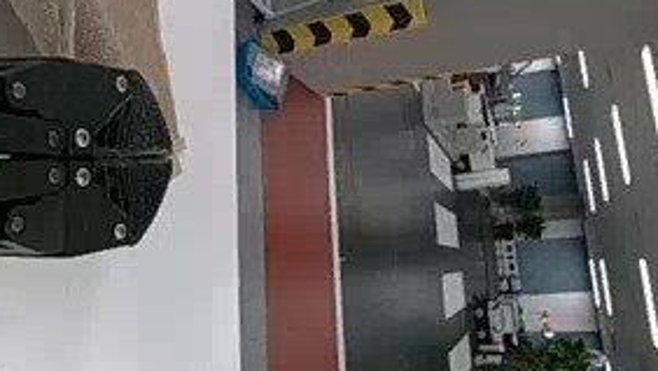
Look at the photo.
Between the spot at pixel (549,190) and the spot at pixel (351,141), the nearer to the camera turns out to be the spot at pixel (351,141).
Between the spot at pixel (320,239) and the spot at pixel (222,169), the nearer to the camera turns out to be the spot at pixel (222,169).
Between the spot at pixel (467,327) and the spot at pixel (316,43), the nearer to the camera turns out to be the spot at pixel (316,43).
Measured from the camera, the spot at pixel (281,3) is 2.36 m away.
The spot at pixel (351,141) and the spot at pixel (467,327) are 5.30 m apart.
Between the spot at pixel (320,239) and the spot at pixel (549,190), the distance is 10.67 m.
distance from the spot at pixel (316,43) to the spot at pixel (222,169) is roughly 1.93 m
